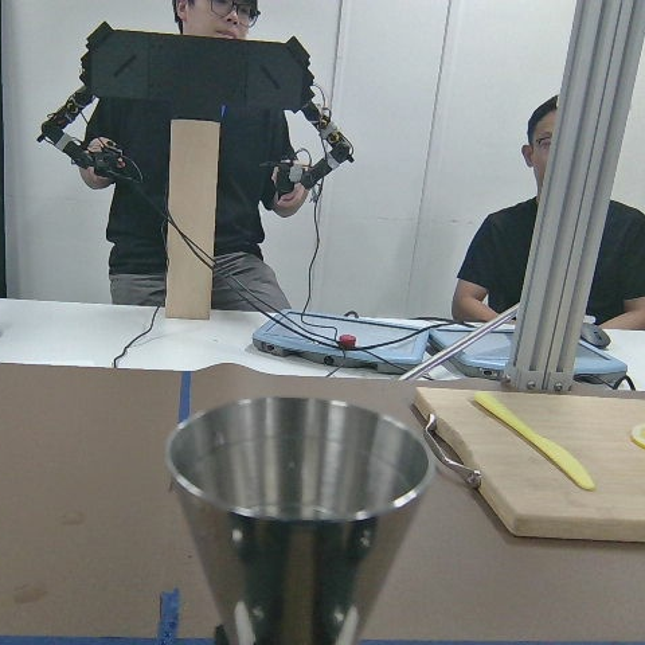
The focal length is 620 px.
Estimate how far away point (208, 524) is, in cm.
10.5
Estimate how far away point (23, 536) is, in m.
0.39
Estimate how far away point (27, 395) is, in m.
0.61
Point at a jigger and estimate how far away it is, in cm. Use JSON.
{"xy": [301, 489], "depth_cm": 13.1}
